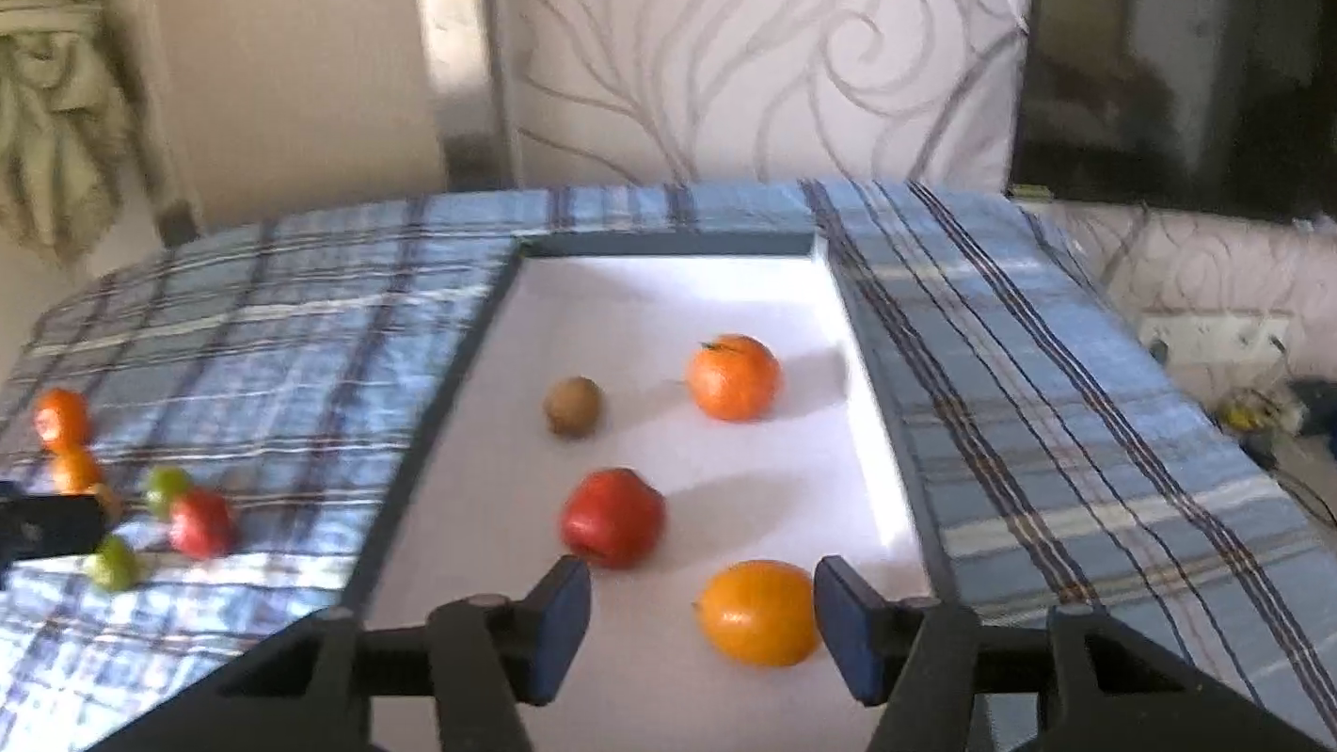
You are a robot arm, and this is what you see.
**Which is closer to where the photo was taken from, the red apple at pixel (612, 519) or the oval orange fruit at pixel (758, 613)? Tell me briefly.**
Should be the oval orange fruit.

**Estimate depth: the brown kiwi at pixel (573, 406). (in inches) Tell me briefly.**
It's about 11.1 inches away.

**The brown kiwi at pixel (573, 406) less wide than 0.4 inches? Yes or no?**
No.

